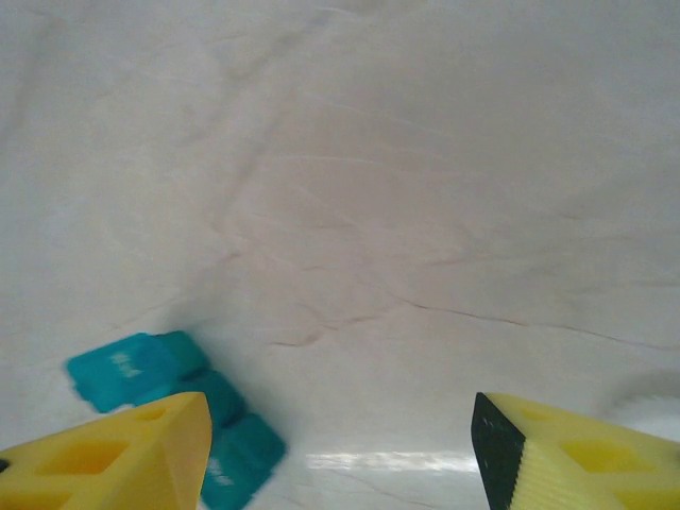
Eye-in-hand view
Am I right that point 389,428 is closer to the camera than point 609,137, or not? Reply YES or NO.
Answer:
NO
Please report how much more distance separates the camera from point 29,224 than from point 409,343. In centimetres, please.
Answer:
Approximately 10.0 cm
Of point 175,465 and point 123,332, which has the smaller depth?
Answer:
Point 175,465
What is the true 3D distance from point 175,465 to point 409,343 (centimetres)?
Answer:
Approximately 10.8 cm
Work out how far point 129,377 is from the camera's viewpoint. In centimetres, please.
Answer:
Approximately 17.5 cm
